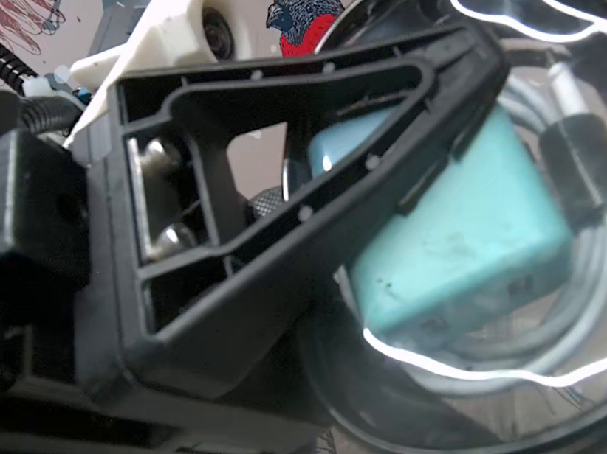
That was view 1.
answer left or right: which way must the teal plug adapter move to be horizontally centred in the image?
left
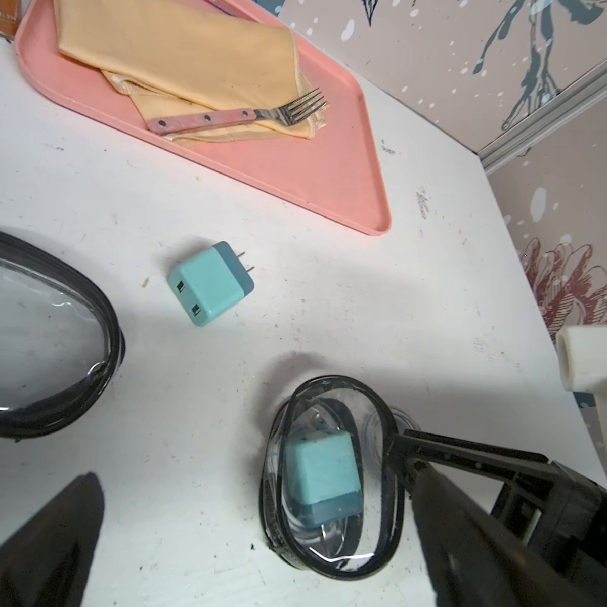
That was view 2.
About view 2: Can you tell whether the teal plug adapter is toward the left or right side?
left
